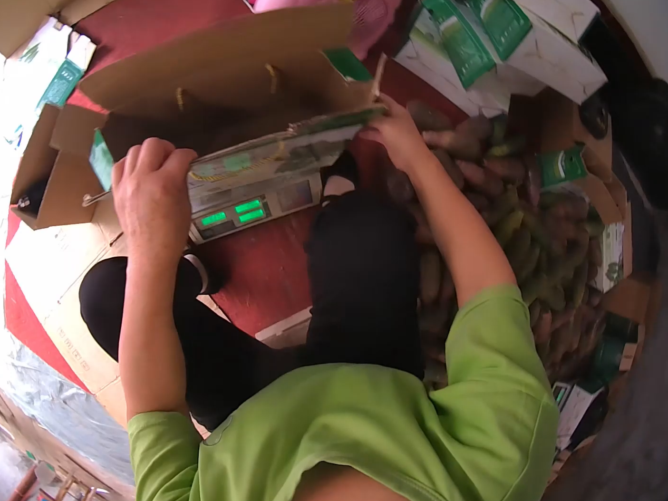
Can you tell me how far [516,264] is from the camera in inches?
26.53

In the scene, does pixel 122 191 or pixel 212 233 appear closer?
pixel 122 191

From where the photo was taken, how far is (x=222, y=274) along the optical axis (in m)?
0.692

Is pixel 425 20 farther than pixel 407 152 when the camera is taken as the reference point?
Yes

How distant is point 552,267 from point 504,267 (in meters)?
0.546

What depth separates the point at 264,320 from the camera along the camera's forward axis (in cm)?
73.2

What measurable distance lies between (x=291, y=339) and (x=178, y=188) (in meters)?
0.414

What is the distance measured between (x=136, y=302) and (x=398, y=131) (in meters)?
0.371

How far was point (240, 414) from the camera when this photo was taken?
27.1cm

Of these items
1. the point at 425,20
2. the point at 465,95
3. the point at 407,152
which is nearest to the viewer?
the point at 407,152

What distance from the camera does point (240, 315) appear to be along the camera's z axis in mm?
712

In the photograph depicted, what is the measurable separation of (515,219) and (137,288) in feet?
2.848

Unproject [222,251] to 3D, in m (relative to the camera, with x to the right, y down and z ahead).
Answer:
(-0.273, 0.004, 0.681)

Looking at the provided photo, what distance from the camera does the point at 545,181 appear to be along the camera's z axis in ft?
2.443

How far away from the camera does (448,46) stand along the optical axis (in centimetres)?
55.4

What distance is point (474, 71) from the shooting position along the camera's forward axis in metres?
0.539

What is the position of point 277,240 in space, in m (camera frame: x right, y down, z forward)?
(-0.137, -0.025, 0.705)

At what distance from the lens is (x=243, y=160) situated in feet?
1.268

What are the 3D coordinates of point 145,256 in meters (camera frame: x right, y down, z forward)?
(-0.166, 0.007, 0.219)

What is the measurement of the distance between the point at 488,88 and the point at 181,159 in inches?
29.48

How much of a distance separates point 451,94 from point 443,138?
0.165m

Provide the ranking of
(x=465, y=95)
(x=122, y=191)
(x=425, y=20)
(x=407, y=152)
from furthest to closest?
1. (x=465, y=95)
2. (x=425, y=20)
3. (x=407, y=152)
4. (x=122, y=191)
